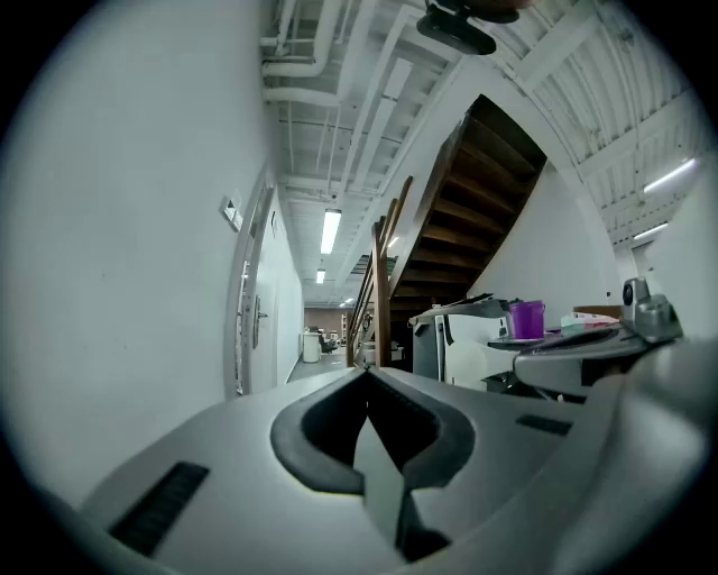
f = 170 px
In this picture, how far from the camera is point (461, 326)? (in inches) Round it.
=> The camera is 39 in from point (461, 326).
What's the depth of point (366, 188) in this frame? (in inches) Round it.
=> Around 75 in.
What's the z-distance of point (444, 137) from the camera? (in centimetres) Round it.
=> Close to 106 cm.
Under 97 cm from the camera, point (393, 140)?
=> No.
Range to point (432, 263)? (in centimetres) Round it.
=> About 192 cm.
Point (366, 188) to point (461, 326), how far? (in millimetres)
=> I'd say 1813 mm.
